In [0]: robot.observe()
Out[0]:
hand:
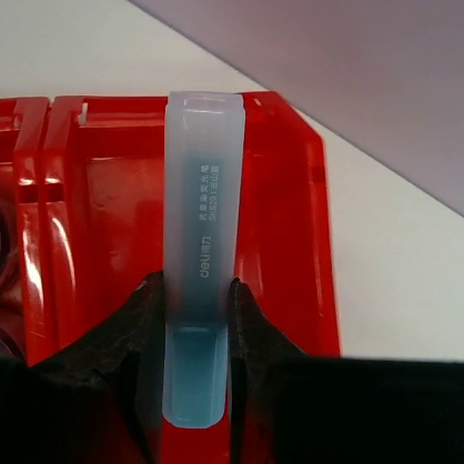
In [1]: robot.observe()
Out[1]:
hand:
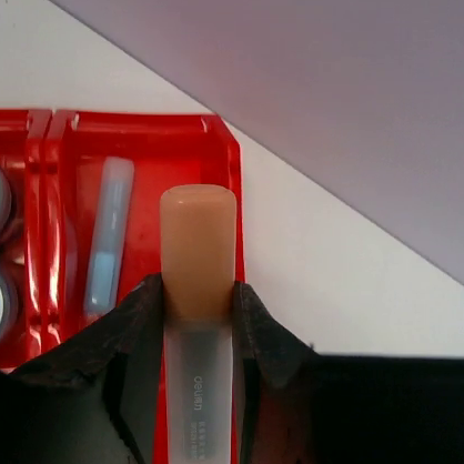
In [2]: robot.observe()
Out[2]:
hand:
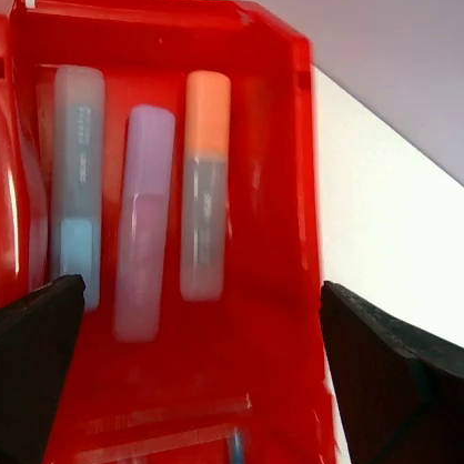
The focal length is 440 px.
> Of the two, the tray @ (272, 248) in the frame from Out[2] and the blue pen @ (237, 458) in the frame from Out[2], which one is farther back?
The blue pen.
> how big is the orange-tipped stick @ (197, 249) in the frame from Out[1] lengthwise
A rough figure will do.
Roughly 5cm.
